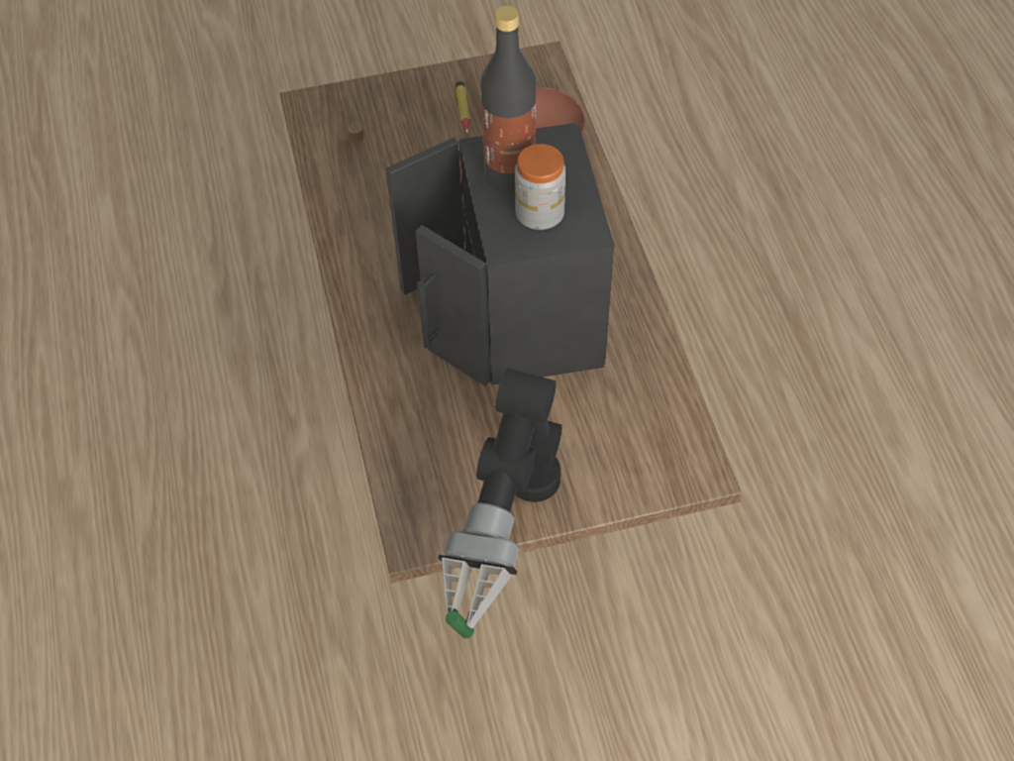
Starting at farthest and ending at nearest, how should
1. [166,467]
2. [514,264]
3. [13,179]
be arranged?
[13,179] → [166,467] → [514,264]

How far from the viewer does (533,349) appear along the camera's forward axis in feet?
7.102

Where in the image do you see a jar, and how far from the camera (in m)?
[540, 186], 1.942 m

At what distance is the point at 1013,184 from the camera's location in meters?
3.444

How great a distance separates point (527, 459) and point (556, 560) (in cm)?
101.1

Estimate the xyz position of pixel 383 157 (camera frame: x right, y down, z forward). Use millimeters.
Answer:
(-220, -399, 2510)

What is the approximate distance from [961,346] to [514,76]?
5.448 feet

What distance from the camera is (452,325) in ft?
7.054

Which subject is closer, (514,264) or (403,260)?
(514,264)

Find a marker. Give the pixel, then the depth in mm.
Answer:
(462,104), 2559 mm

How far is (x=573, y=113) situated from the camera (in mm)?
2529

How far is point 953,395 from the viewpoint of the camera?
309.1 cm

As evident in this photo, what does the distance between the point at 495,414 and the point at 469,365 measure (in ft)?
0.288

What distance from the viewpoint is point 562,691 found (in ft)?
8.900

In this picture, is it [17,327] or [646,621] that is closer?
[646,621]

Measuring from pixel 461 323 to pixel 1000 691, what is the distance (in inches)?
53.22

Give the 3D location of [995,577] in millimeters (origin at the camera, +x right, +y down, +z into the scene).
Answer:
(986, 397, 2838)

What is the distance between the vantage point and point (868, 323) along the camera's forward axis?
3.208 metres

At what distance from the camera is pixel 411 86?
8.568 feet
